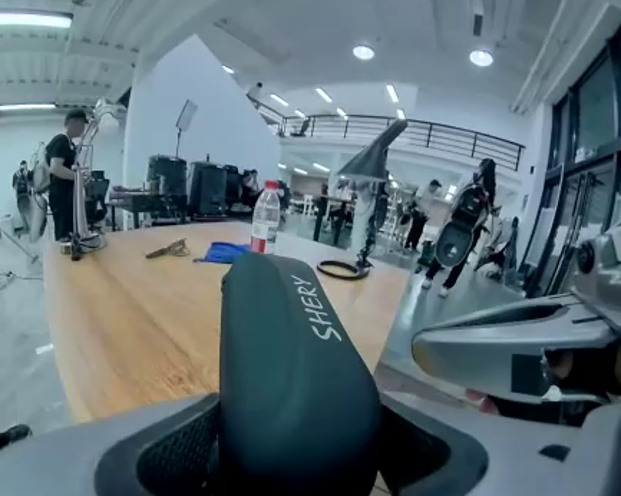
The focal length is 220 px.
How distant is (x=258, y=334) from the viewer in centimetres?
9.4

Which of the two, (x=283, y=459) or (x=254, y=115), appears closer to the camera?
(x=283, y=459)

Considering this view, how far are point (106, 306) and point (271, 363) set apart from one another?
0.378 metres

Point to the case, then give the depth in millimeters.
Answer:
(290, 384), 72 millimeters

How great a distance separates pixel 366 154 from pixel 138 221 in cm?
184.2

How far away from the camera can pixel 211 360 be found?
0.737ft

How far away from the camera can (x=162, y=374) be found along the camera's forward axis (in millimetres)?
183

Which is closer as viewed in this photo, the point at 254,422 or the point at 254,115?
the point at 254,422

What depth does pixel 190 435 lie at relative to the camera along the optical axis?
5.8cm

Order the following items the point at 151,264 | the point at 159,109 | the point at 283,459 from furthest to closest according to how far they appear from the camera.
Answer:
the point at 159,109, the point at 151,264, the point at 283,459

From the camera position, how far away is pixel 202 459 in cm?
6.1

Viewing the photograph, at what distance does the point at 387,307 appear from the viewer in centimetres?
48.5

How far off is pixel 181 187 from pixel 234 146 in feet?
5.892

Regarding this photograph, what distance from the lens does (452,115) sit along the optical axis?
5122 millimetres

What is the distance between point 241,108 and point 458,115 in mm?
5462

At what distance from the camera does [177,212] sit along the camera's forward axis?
1836 millimetres

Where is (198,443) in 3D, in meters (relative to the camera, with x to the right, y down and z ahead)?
(-0.047, 0.080, 0.061)

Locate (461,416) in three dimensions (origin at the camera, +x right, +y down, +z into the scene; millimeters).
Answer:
(61, 62, 60)
